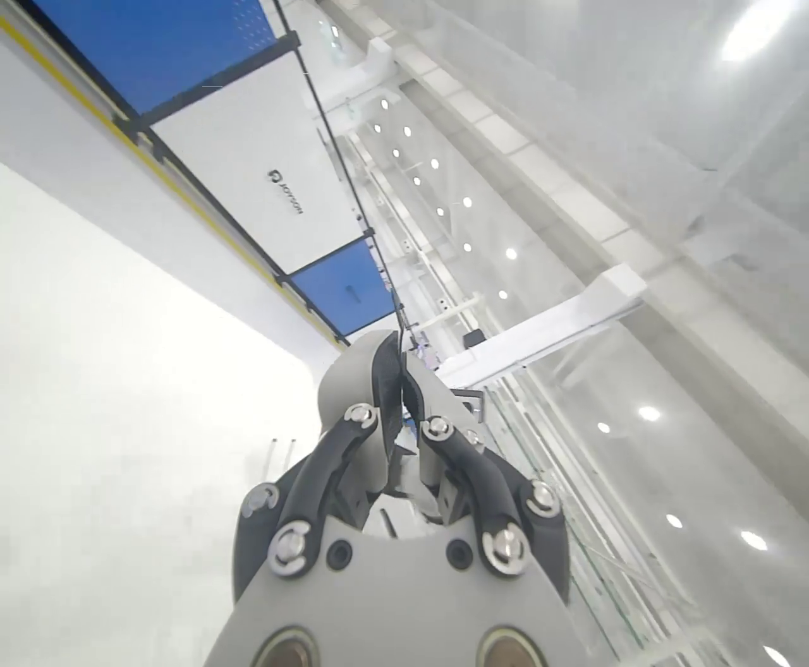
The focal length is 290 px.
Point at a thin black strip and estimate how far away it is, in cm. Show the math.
Pixel: (287, 42)
Edge pixels: (142, 124), (297, 37)
Span in the image = √((297 - 142)² + (124 - 37)²) = 178 px
Physical span ≈ 93.7 cm
Distance = focal length · physical span / span in the image = 290 · 93.7 / 178 = 152.7 cm
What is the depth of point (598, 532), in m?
4.319
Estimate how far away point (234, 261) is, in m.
2.002
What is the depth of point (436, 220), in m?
5.859
